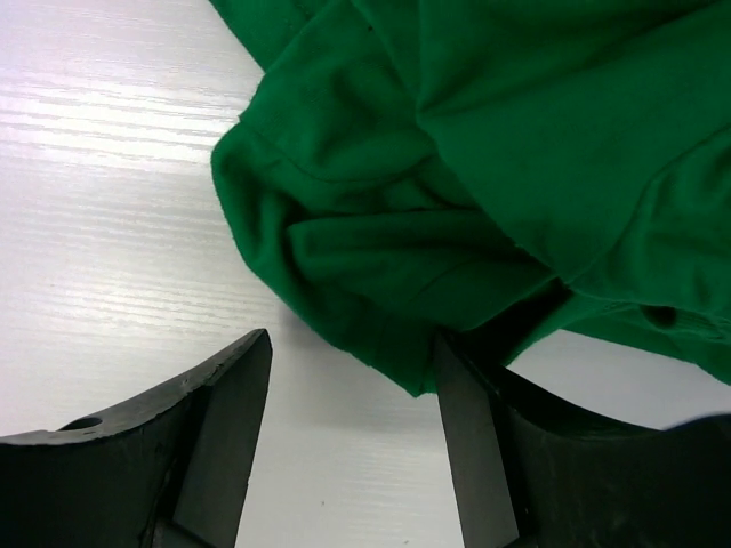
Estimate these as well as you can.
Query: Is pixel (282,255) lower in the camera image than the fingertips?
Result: no
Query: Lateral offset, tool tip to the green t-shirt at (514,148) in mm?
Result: right by 36
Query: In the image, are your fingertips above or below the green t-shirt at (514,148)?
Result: below
